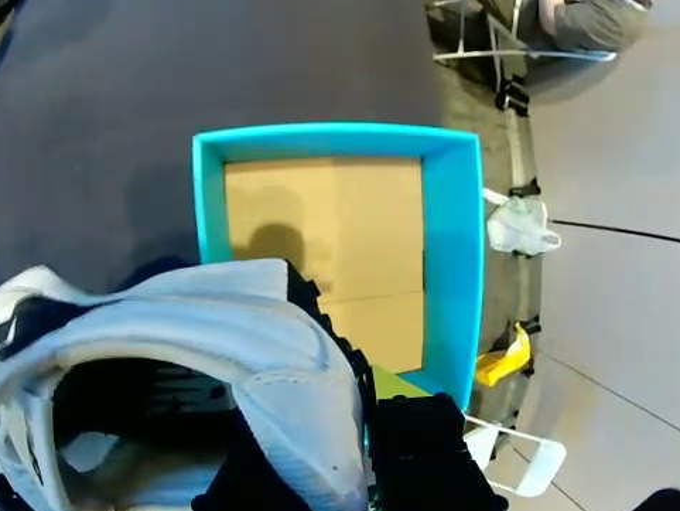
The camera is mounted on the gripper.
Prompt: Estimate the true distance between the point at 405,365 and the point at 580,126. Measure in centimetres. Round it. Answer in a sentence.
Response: That's roughly 133 centimeters.

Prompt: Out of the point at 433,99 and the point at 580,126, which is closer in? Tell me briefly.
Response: Closer: the point at 433,99

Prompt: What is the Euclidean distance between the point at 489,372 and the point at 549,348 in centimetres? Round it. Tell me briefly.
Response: Somewhere around 45 centimeters.

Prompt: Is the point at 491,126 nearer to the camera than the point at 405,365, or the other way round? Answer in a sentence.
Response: The nearer one is the point at 405,365.

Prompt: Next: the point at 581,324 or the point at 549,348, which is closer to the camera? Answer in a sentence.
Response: The point at 581,324 sits closer.

